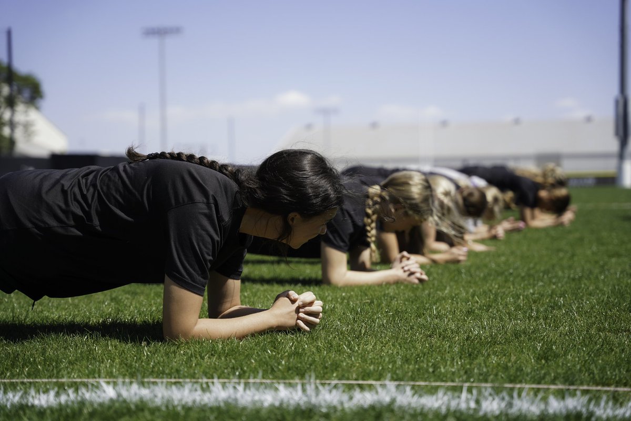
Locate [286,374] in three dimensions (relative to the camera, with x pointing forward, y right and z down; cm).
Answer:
(304, -14, 78)

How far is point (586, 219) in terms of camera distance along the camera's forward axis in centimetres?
1444

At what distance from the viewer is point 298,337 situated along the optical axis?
3.76m

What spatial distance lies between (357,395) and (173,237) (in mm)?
1132

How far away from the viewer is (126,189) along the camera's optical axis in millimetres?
3254

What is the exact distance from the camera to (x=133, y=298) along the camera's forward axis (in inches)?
217

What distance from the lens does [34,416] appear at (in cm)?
257

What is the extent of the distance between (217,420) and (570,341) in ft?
7.13

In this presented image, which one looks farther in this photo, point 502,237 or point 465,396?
point 502,237

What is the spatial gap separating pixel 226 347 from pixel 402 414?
1.32 metres

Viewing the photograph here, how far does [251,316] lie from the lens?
3.70m

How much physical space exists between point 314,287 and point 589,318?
96.4 inches

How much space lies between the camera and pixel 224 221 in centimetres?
321

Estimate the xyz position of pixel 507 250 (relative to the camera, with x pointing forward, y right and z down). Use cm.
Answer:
(906, 271, 57)

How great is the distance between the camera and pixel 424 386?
113 inches

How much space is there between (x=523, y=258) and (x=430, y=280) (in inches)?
96.9

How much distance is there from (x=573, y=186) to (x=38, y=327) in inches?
1953

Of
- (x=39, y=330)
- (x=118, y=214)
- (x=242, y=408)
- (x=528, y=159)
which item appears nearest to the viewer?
(x=242, y=408)

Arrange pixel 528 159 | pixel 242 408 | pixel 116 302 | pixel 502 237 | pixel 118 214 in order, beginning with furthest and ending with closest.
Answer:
pixel 528 159
pixel 502 237
pixel 116 302
pixel 118 214
pixel 242 408

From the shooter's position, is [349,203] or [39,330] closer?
[39,330]

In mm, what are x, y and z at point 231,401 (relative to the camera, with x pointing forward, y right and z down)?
(2703, -356, 805)

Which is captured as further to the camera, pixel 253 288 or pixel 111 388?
pixel 253 288

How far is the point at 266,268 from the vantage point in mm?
7613
